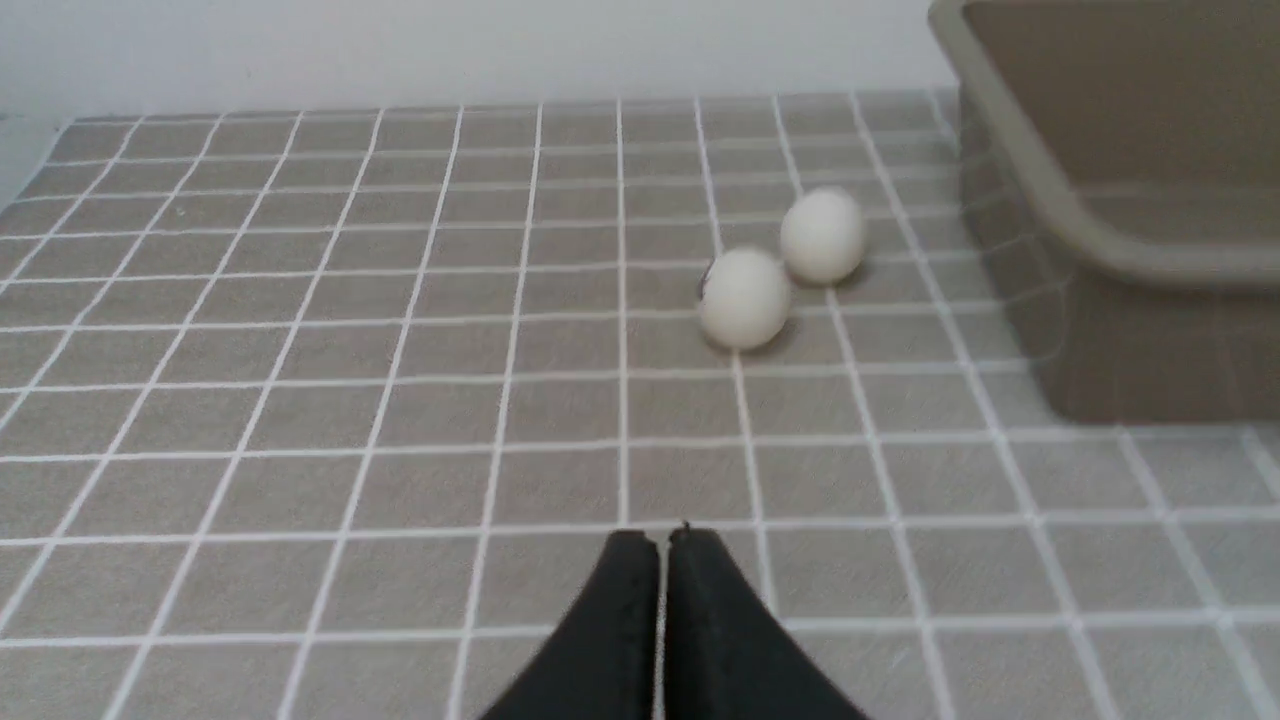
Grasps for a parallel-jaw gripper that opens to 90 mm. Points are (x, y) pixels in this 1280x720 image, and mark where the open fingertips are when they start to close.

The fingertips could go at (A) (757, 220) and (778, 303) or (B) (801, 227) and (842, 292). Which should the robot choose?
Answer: B

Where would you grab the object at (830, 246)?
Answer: [[749, 261], [891, 255]]

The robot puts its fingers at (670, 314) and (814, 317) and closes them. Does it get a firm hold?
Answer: Yes

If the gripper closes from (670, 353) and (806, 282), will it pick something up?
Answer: Yes

